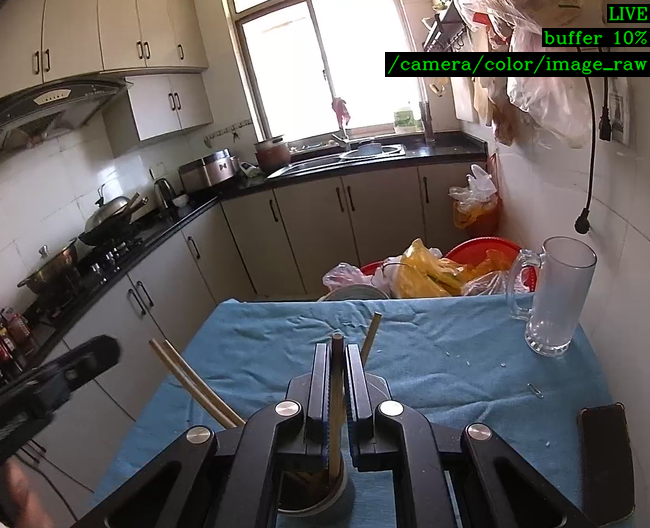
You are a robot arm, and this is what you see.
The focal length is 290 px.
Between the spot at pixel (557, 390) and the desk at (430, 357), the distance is 196 mm.
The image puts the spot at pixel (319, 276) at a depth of 1687 mm.
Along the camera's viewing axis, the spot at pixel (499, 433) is 236 mm out.
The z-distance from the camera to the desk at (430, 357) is 367 mm.
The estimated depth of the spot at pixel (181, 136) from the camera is 1887 mm.
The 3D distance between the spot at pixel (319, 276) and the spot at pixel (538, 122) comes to 1425 mm.
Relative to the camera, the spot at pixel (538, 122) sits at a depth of 377 mm.
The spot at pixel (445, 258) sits 822 mm from the camera.
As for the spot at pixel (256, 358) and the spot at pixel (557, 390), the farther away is the spot at pixel (256, 358).
